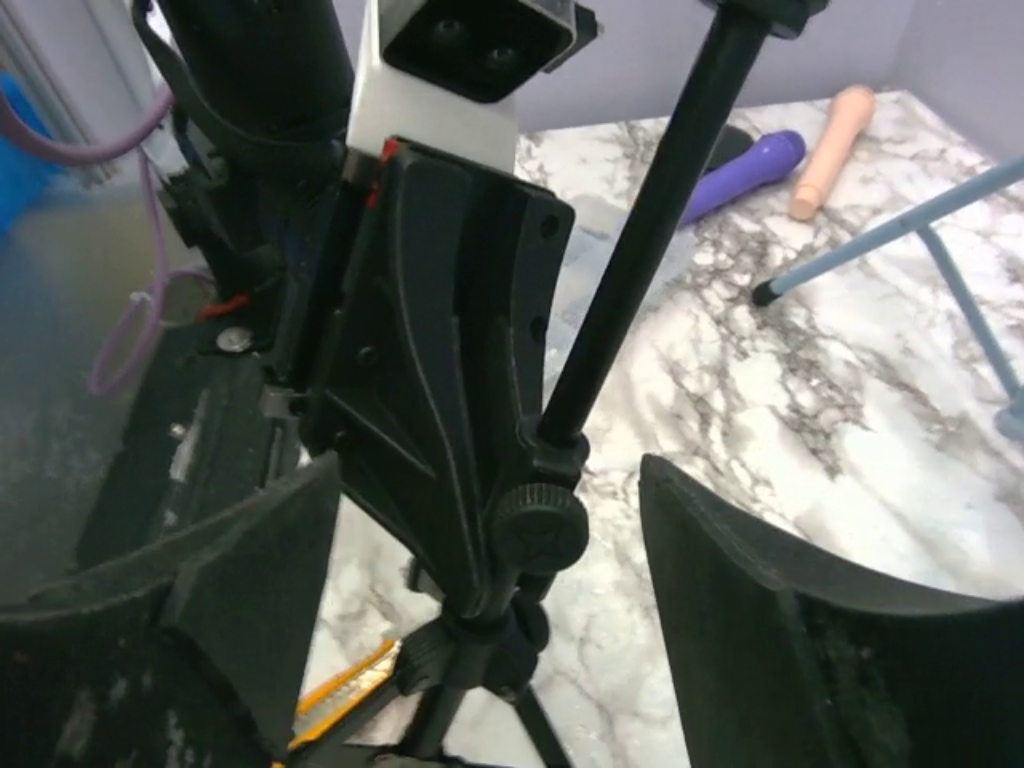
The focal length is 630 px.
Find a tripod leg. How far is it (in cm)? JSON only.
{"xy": [532, 712], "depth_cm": 19.3}
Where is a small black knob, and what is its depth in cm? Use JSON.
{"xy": [541, 527], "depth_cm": 13.5}
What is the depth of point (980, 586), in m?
0.369
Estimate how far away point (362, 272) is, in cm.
17.8
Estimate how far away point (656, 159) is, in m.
0.120
